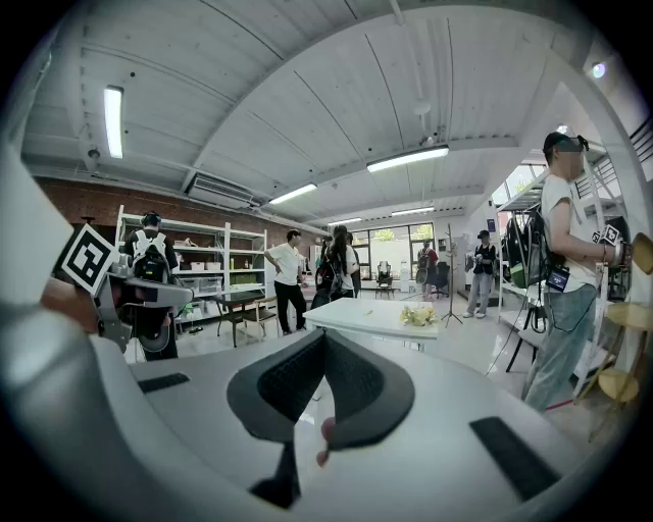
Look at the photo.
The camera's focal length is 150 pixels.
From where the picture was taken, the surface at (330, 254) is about 140.1 cm away.
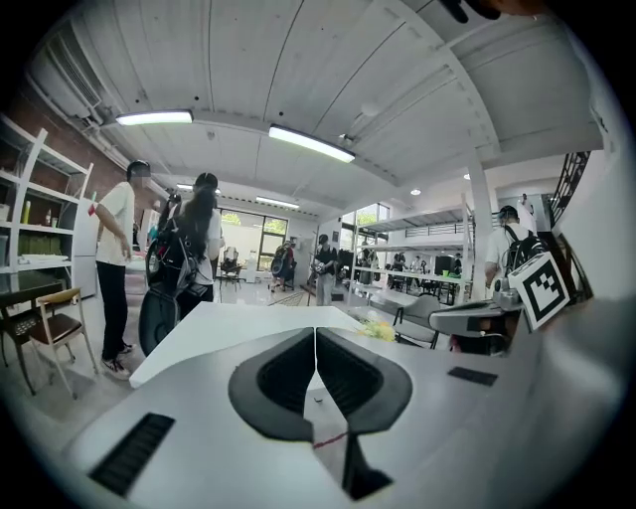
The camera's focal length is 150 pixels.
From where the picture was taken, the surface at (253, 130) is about 131.9 cm away.
